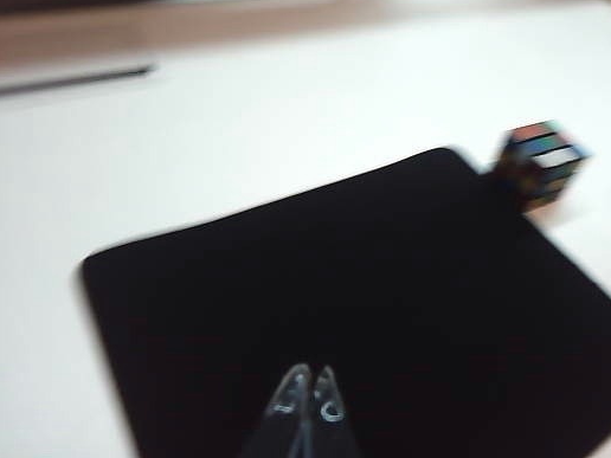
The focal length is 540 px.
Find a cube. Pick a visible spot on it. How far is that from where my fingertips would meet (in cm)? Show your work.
Where the fingertips would meet: at (312, 390), depth ≈ 9.5 cm
Cube: at (541, 162), depth ≈ 48.2 cm
Ahead = object depth − fingertip depth = 48.2 − 9.5 = 38.7 cm
Right of the fingertips ≈ 16.7 cm
Down from the fingertips ≈ -4.9 cm
Distance = √(ahead² + right² + down²) = √(38.7² + 16.7² + (-4.9)²) = 42.4 cm
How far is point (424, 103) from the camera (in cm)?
61.8
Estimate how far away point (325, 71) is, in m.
0.624
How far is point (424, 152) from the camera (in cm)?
54.5
